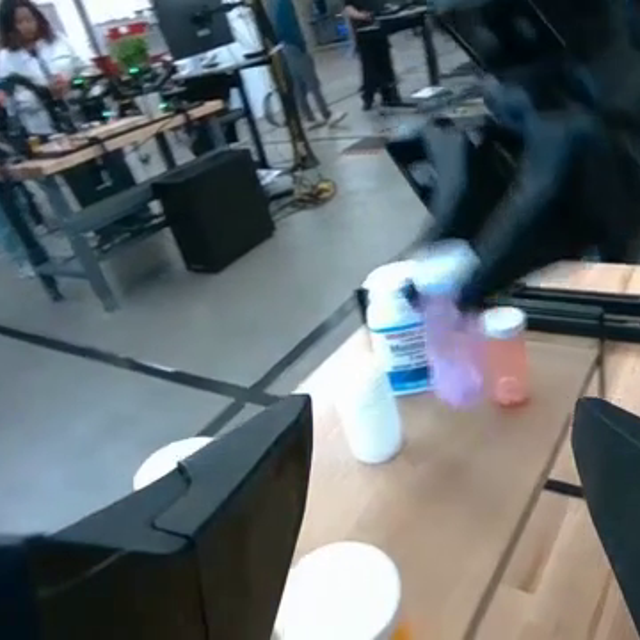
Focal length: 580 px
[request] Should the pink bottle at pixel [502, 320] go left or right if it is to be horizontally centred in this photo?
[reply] left
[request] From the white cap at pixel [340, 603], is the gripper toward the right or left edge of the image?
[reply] right
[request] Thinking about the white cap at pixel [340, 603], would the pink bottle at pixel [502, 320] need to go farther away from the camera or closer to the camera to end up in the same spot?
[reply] closer
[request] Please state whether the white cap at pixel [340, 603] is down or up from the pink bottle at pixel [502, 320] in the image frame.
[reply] down
